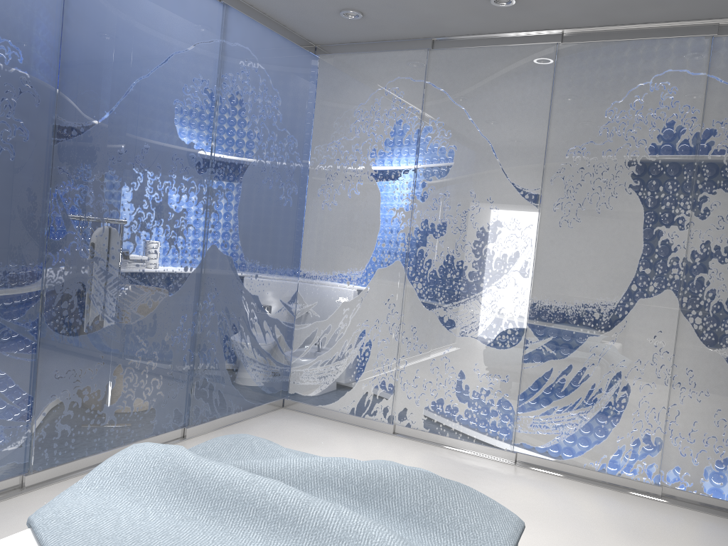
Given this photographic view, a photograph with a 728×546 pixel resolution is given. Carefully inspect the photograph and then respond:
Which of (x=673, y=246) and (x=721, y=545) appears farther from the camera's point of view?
(x=673, y=246)

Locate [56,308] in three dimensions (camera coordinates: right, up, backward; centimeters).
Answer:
(-148, -17, -303)

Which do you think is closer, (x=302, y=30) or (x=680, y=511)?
(x=680, y=511)

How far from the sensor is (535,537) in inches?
119

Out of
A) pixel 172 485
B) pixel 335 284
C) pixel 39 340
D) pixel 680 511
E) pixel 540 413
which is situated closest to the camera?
pixel 172 485

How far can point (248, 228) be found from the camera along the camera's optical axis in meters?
4.24

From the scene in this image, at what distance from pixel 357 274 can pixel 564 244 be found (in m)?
1.45

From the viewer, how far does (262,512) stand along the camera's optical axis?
183 centimetres

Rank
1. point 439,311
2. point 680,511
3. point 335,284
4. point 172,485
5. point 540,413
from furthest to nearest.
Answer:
1. point 335,284
2. point 439,311
3. point 540,413
4. point 680,511
5. point 172,485

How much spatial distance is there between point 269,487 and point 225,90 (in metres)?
2.73

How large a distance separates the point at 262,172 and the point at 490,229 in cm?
159

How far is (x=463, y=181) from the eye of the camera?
4.21 metres

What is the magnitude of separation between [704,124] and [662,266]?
2.76ft

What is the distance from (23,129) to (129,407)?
157 cm

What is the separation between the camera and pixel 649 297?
371cm

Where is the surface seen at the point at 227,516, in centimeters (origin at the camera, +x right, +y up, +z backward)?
(-40, -71, -184)

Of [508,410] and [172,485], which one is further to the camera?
[508,410]

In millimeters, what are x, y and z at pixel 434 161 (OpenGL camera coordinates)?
(478, 760, -4305)

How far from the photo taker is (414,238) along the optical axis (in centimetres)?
437

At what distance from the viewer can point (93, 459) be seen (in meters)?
3.32

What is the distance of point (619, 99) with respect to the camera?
3788 millimetres

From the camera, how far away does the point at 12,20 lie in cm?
272

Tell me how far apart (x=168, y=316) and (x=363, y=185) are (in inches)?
65.4
